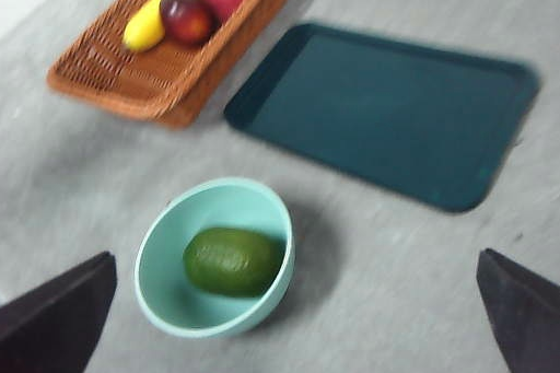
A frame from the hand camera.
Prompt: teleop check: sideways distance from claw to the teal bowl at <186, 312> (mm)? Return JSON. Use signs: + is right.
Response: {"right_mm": -80}

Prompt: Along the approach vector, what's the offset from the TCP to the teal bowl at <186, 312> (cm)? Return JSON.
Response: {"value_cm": 18.4}

